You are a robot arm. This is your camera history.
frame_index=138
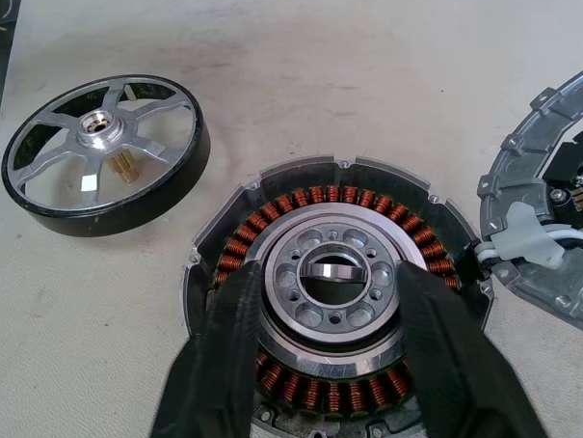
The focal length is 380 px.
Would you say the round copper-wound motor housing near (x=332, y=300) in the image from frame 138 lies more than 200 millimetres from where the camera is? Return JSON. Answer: {"value": false}
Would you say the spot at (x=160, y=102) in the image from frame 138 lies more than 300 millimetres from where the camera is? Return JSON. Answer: {"value": false}
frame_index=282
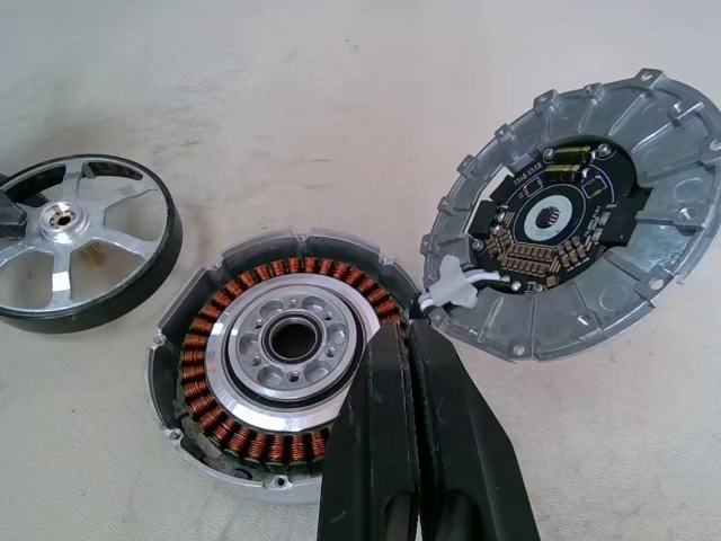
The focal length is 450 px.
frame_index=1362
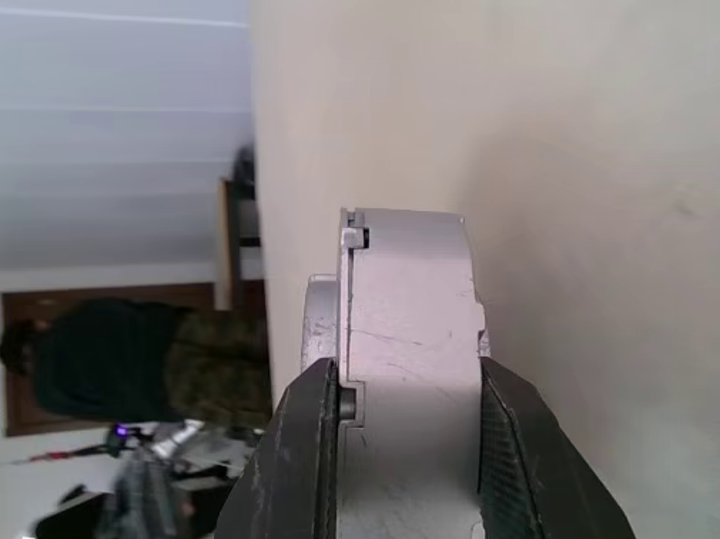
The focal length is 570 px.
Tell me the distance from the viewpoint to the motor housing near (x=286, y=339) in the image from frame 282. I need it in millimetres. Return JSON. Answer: {"value_mm": 152}
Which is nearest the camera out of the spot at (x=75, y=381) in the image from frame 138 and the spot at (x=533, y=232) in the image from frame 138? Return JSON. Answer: {"value": "spot at (x=533, y=232) in the image from frame 138"}
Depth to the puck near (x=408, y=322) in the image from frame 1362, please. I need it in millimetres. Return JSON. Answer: {"value_mm": 90}
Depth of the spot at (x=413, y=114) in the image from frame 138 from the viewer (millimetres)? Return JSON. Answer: {"value_mm": 196}
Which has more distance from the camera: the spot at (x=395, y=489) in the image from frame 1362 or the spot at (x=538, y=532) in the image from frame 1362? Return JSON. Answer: {"value": "spot at (x=395, y=489) in the image from frame 1362"}
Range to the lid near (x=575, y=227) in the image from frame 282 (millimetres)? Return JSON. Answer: {"value_mm": 123}
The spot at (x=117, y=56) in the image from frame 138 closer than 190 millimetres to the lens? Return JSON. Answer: {"value": false}
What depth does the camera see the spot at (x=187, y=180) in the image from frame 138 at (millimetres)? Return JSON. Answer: {"value_mm": 161}
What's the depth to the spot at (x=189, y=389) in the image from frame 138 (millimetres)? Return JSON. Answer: {"value_mm": 60}
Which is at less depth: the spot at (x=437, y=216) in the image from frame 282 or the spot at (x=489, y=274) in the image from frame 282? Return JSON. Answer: {"value": "spot at (x=489, y=274) in the image from frame 282"}
